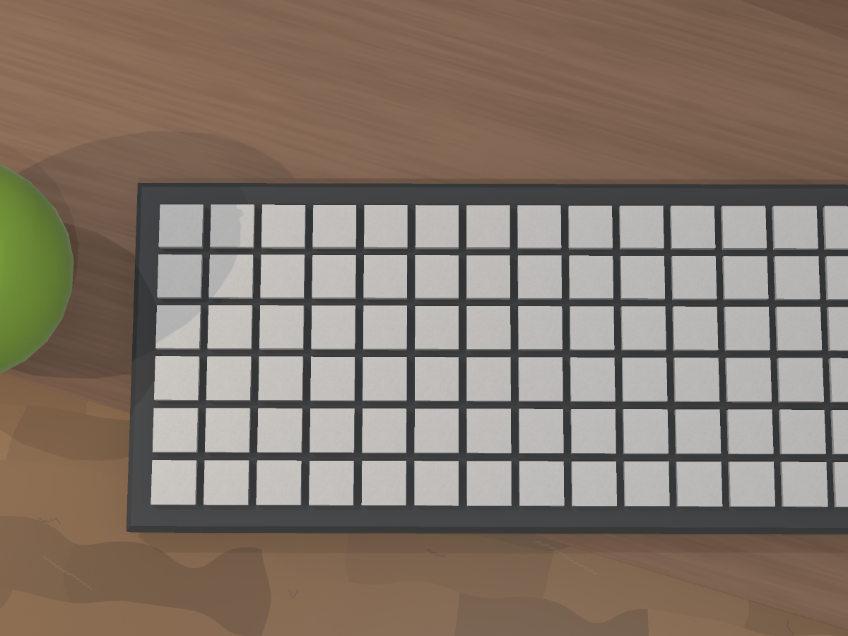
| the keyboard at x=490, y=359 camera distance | 595 mm |
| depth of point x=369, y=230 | 603 mm |
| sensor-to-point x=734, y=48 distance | 632 mm |
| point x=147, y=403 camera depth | 595 mm |
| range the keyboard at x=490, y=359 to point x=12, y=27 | 228 mm |
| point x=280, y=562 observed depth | 600 mm |
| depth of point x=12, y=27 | 634 mm |
